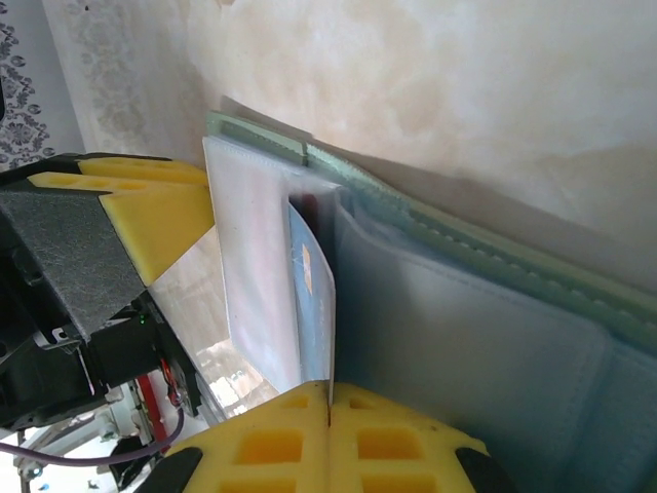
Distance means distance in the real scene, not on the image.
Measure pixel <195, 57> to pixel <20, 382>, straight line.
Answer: 34.1 cm
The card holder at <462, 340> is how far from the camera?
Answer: 7.6 cm
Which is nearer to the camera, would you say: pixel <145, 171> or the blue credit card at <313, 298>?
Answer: the blue credit card at <313, 298>
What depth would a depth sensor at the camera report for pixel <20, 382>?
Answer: 34.3 cm
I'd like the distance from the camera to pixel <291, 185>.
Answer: 10.9 cm
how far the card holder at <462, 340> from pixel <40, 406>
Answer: 40.4 cm
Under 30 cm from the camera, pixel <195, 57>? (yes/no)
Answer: yes
